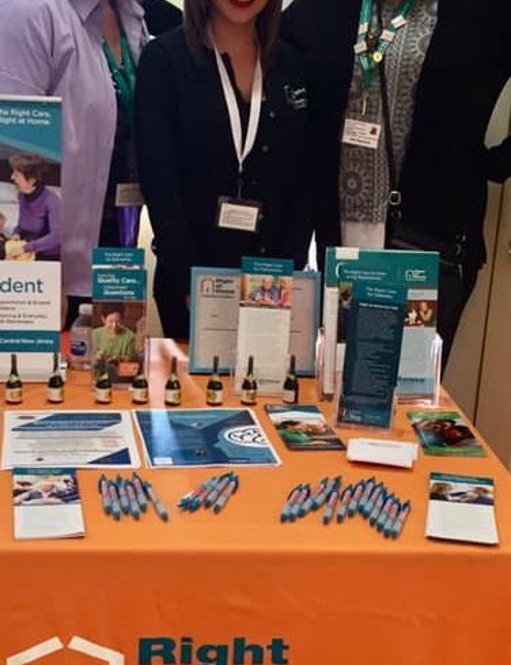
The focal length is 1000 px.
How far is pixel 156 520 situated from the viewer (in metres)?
1.26

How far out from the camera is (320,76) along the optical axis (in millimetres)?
2148

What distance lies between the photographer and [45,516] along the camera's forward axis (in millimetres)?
1237

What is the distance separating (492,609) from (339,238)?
1.16 meters

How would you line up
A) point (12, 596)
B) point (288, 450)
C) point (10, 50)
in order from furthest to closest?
point (10, 50) > point (288, 450) > point (12, 596)

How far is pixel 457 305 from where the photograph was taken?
7.49 ft

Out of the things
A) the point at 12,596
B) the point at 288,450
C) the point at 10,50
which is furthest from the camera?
the point at 10,50

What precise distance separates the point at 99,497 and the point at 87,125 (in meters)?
0.99

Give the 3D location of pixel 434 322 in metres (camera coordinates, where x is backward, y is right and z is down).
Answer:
(-1.67, 0.29, -0.01)

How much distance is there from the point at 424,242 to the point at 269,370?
64cm

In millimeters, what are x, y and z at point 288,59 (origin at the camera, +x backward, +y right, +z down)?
(-2080, 66, -556)

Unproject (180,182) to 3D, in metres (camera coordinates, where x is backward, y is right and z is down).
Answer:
(-2.05, -0.15, -0.30)

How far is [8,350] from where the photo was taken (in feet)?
5.50

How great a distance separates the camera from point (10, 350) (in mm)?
1675

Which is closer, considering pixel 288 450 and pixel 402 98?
pixel 288 450

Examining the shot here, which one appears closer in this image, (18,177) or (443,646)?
(443,646)

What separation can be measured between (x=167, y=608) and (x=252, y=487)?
222 mm

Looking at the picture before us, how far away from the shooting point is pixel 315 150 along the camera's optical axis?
7.26 feet

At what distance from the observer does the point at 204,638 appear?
1.23 m

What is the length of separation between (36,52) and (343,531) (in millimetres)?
1209

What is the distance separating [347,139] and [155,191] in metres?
0.45

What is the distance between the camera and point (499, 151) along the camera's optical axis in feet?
7.36

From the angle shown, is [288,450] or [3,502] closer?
[3,502]
